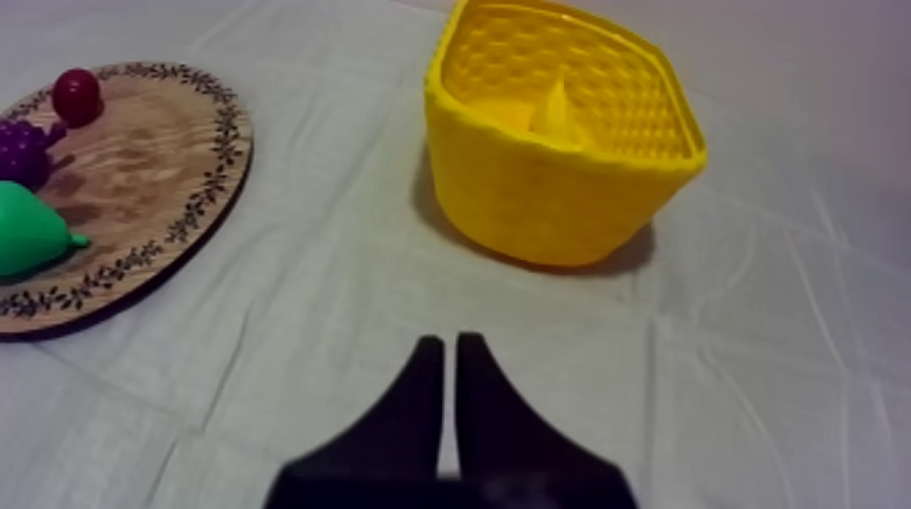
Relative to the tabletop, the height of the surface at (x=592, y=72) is 2 inches.
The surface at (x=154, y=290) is 0 inches above the tabletop.
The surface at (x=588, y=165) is 4 inches above the tabletop.
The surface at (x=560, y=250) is 1 inch above the tabletop.
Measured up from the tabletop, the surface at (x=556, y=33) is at 3 inches.
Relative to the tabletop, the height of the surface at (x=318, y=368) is 0 inches.
